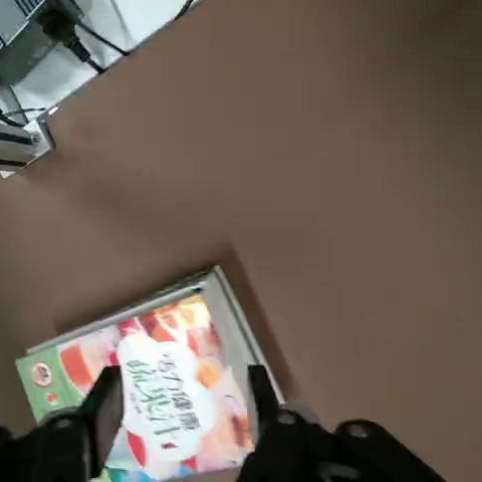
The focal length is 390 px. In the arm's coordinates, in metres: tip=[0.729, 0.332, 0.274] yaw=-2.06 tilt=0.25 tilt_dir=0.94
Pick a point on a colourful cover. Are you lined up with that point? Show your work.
Colourful cover: at (185, 422)
Spot straight below the gripper: (262, 274)
Error right in the image ≈ -0.072 m
Error up in the image ≈ -0.146 m
Image right, in the arm's axes = (cos(yaw), sin(yaw)) = (cos(-2.06), sin(-2.06)) = (-0.470, -0.883)
Image up, in the arm's axes = (-sin(yaw), cos(yaw)) = (0.883, -0.470)
Move = error right * image right + error up * image up = -0.072 * (-0.470, -0.883) + (-0.146) * (0.883, -0.470) = (-0.095, 0.132) m
Goal = tip + move = (0.729, 0.332) + (-0.095, 0.132) = (0.634, 0.464) m
Distance to move = sqrt((-0.095)^2 + 0.132^2) = 0.163 m
Lined up (within 0.02 m)? 0.163 >= 0.02, so no
